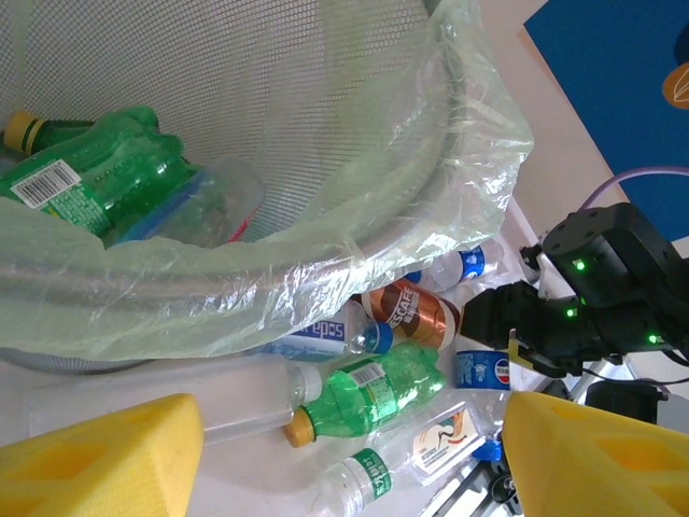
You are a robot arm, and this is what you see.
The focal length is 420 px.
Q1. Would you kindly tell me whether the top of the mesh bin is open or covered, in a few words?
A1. Open at the top

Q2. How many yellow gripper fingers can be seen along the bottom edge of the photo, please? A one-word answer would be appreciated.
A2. Two

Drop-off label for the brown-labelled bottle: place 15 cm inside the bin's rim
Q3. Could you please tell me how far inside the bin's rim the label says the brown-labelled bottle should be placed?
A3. The label says it should be placed 15 cm inside the bin's rim.

Q4. i need the depth for point (x=384, y=327)
Answer in a sentence.
A4. From the viewpoint of this photo, point (x=384, y=327) is 41.9 centimeters away.

Q5. Measure how far the brown-labelled bottle at (x=404, y=312) and the green soda bottle at (x=371, y=393) are from each other. Answer in a sentence.
A5. The estimated distance from the green soda bottle at (x=371, y=393) to the brown-labelled bottle at (x=404, y=312) is 9.6 centimeters.

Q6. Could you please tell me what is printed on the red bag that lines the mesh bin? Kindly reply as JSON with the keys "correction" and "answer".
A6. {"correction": "The bag lining the mesh bin is not red; it is a translucent, pale greenish colour.", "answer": "No printing is visible on it."}

Q7. What margin of depth does the brown-labelled bottle at (x=404, y=312) have over the green soda bottle at (x=371, y=393)? Answer in a sentence.
A7. Subtracting the depth of the green soda bottle at (x=371, y=393) from that of the brown-labelled bottle at (x=404, y=312) gives 6.4 centimeters.

